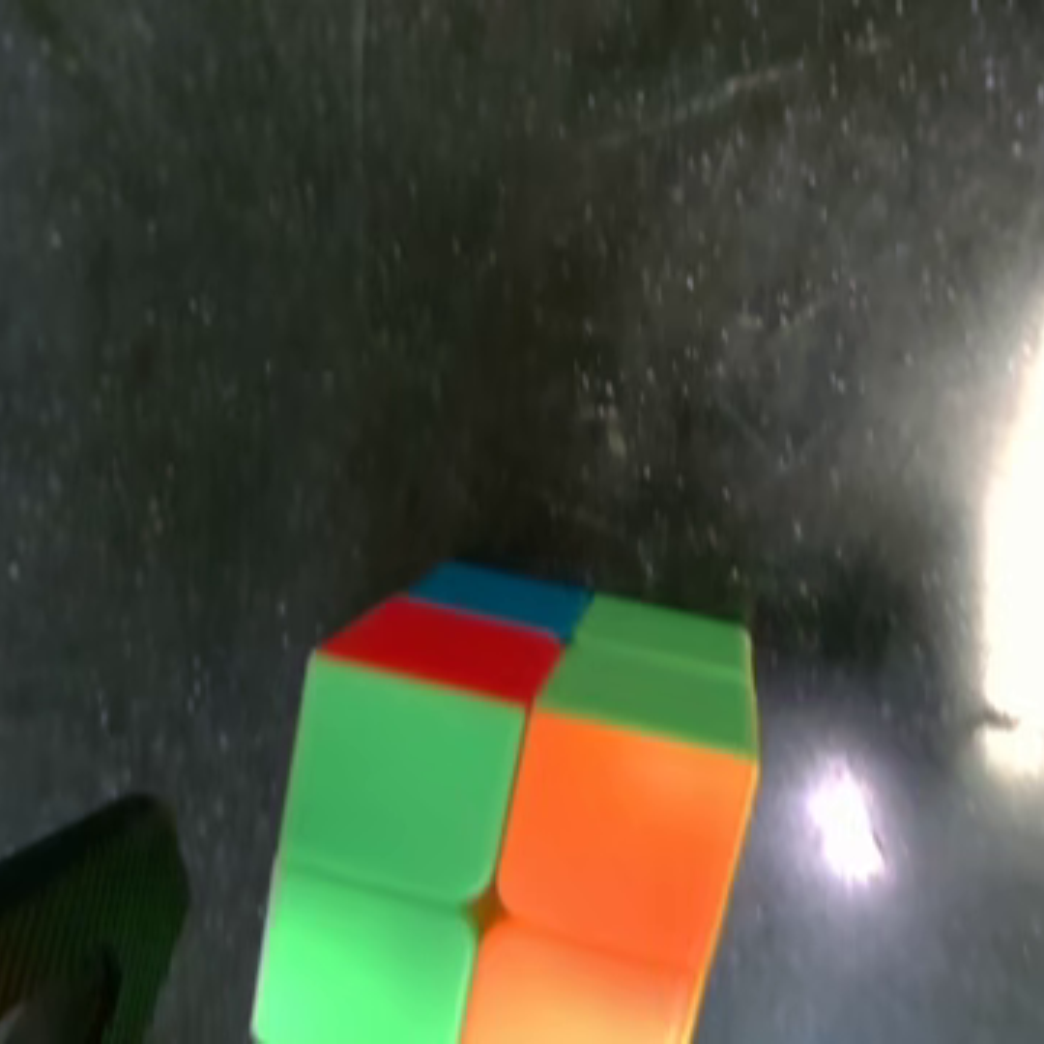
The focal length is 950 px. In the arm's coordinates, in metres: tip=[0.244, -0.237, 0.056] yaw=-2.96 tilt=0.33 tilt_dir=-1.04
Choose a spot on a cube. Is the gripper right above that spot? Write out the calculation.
Cube: pixel (520, 822)
Spot straight below the gripper: (646, 791)
Offset right in the image ≈ -0.014 m
Offset up in the image ≈ -0.005 m
Image right, in the arm's axes = (cos(yaw), sin(yaw)) = (cos(-2.96), sin(-2.96)) = (-0.984, -0.181)
Image up, in the arm's axes = (-sin(yaw), cos(yaw)) = (0.181, -0.984)
Move = offset right × image right + offset up × image up = -0.014 × (-0.984, -0.181) + (-0.005) × (0.181, -0.984) = (0.013, 0.007) m
Target = tip + move = (0.244, -0.237) + (0.013, 0.007) = (0.257, -0.230) m
Distance to move = √(0.013² + 0.007²) = 0.015 m
Lined up (within 0.02 m)? 0.015 < 0.02, so yes
